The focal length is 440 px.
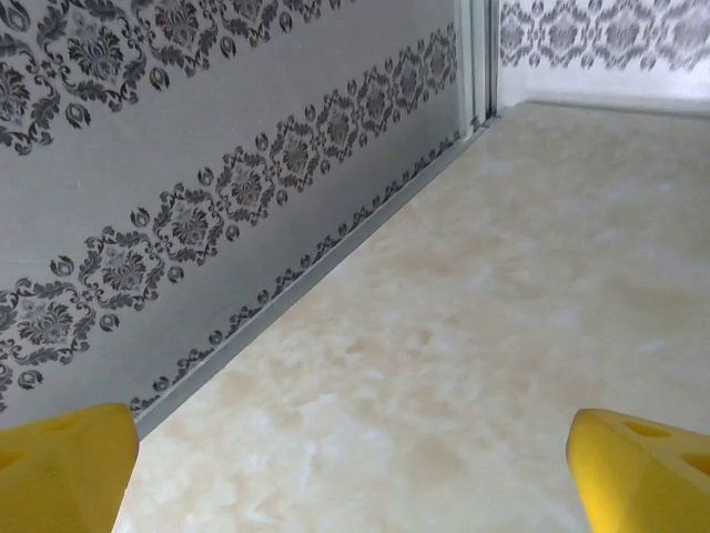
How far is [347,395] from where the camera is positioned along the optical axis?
10.90 inches

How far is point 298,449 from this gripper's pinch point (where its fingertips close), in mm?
179

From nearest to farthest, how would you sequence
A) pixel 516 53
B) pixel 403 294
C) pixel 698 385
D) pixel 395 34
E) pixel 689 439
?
pixel 689 439, pixel 698 385, pixel 403 294, pixel 395 34, pixel 516 53

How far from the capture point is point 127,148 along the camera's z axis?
28.9cm

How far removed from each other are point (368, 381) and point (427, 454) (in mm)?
61

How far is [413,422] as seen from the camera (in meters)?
0.254

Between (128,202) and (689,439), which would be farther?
(128,202)

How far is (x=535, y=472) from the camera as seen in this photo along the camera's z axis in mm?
219

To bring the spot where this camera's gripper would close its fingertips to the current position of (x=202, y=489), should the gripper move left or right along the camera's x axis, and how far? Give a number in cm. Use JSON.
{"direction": "left", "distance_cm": 8.5}

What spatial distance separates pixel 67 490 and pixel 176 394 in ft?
1.014

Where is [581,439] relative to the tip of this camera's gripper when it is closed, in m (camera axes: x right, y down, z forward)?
(0.048, 0.001, -0.004)

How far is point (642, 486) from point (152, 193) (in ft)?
1.044

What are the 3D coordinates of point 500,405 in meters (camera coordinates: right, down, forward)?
(0.088, 0.078, 0.250)

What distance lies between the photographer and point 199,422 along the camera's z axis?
0.285 metres

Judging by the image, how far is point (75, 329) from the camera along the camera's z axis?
299mm

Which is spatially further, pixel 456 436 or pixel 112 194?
pixel 112 194

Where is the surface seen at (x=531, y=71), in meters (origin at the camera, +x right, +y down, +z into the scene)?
(0.225, -0.242, 0.528)

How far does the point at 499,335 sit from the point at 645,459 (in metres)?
0.221

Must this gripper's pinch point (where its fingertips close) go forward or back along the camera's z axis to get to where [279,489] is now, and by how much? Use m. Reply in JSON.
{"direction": "forward", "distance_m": 0.147}

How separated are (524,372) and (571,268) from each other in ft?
0.332

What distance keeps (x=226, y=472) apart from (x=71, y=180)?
203 millimetres

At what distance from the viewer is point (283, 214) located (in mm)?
408

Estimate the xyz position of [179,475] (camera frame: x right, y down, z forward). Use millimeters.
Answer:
(-101, 123, 259)

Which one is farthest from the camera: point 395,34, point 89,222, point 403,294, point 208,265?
point 395,34

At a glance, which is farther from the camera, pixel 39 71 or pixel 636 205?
pixel 636 205

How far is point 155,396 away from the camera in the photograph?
360 mm

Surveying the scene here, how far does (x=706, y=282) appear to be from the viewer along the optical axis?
0.282 meters
